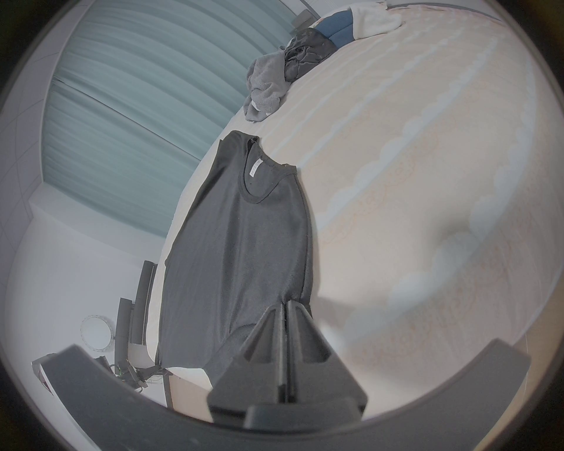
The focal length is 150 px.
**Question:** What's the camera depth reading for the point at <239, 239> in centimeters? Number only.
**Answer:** 18.7

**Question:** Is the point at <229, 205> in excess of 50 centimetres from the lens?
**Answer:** no

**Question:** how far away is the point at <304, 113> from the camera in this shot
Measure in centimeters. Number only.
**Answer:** 20.7

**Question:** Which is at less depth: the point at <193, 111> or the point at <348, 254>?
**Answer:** point at <348, 254>

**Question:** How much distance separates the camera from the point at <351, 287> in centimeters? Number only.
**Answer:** 8.3

